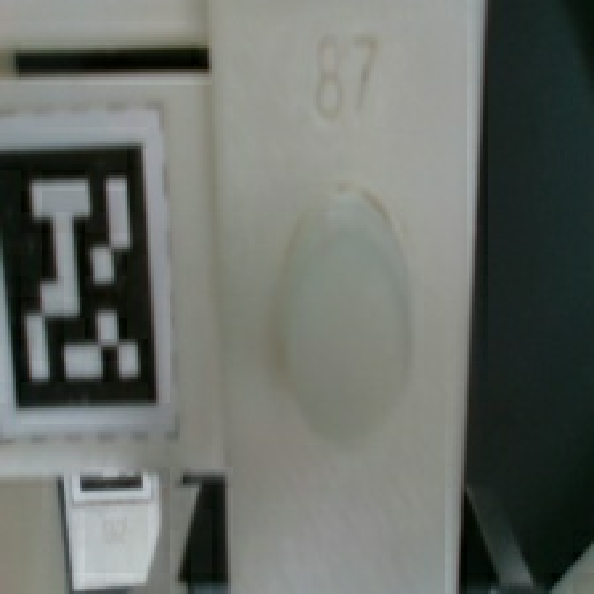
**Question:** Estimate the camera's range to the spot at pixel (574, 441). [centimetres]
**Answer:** 16.0 cm

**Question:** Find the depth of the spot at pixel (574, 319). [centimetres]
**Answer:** 15.4 cm

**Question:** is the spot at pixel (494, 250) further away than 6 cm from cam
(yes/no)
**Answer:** yes

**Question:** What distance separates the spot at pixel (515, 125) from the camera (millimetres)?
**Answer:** 145 mm

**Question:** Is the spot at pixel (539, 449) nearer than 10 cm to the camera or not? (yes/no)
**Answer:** no

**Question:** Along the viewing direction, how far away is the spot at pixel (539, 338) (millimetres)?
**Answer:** 155 mm

